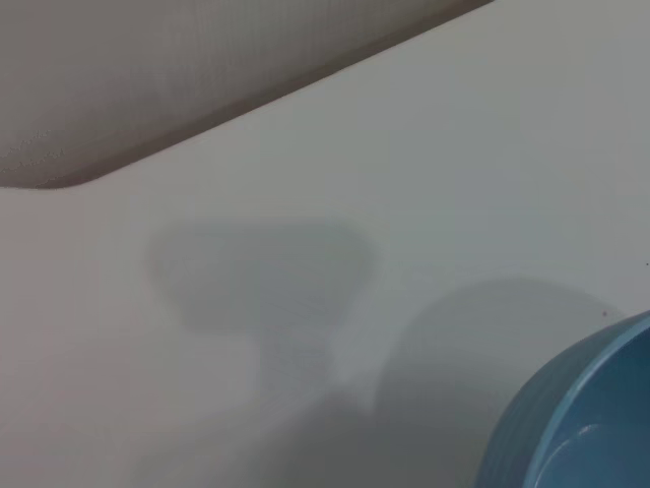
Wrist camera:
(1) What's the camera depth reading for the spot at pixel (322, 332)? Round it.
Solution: 28 centimetres.
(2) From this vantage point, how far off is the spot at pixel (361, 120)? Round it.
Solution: 32 centimetres.
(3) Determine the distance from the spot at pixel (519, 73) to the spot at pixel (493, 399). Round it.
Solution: 18 centimetres.
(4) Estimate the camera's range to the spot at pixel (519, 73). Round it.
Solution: 34 centimetres.
